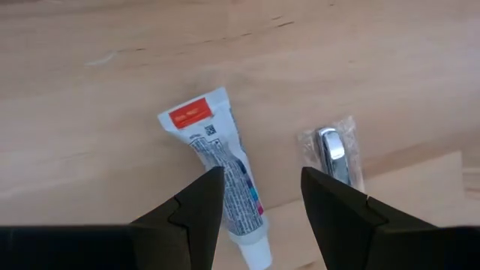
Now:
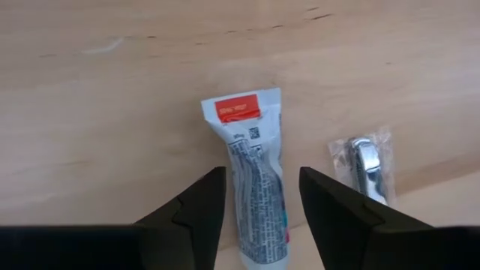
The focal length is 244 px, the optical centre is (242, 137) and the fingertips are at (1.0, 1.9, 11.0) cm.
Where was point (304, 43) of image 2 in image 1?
[270, 48]
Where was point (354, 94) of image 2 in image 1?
[318, 89]
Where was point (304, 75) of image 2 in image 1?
[271, 74]
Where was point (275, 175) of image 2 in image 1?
[236, 161]
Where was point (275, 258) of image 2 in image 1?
[251, 228]
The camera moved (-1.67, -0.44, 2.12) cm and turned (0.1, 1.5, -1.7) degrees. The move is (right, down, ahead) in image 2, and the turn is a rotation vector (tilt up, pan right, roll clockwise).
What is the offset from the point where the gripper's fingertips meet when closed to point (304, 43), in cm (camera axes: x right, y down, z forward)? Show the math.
In image 1: (270, 48)
Lens distortion: small
With the camera's turn undone = (270, 48) rotated by (-0.1, -1.5, 1.7) degrees = (266, 50)
Shift in x = 266 − 304 = -38 px
Pixels from centre = 266 − 242 = 24 px
Depth = (focal length × move right − pixels from centre × move ahead) ÷ shift = (244 × (-1.67) − 24 × 2.12) ÷ (-38) = (-407.48 − 50.88) ÷ (-38) = -458.36 ÷ (-38) = 12.1 cm
Right of the camera = (x − centre x) × depth ÷ focal length = (304 − 242) × 12.1 ÷ 244 = 3.1 cm
Down from the camera = (y − centre y) × depth ÷ focal length = (43 − 137) × 12.1 ÷ 244 = -4.7 cm
Offset = (right, down, depth) − fingertips = (3.1, -4.7, 12.1) − (1.0, 1.9, 11.0) = (2.1, -6.6, 1.1) cm
Would the fingertips close on that exact spot? no
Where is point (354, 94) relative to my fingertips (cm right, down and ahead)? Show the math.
In image 1: (318, 89)
Lens distortion: small
With the camera's turn undone = (318, 89) rotated by (-0.1, -1.5, 1.7) degrees = (312, 92)
Shift in x = 312 − 354 = -42 px
Pixels from centre = 312 − 242 = 70 px
Depth = (focal length × move right − pixels from centre × move ahead) ÷ shift = (244 × (-1.67) − 70 × 2.12) ÷ (-42) = (-407.48 − 148.4) ÷ (-42) = -555.88 ÷ (-42) = 13.2 cm
Right of the camera = (x − centre x) × depth ÷ focal length = (354 − 242) × 13.2 ÷ 244 = 6.1 cm
Down from the camera = (y − centre y) × depth ÷ focal length = (94 − 137) × 13.2 ÷ 244 = -2.3 cm
Offset = (right, down, depth) − fingertips = (6.1, -2.3, 13.2) − (1.0, 1.9, 11.0) = (5.1, -4.2, 2.2) cm
Would the fingertips close on that exact spot? no
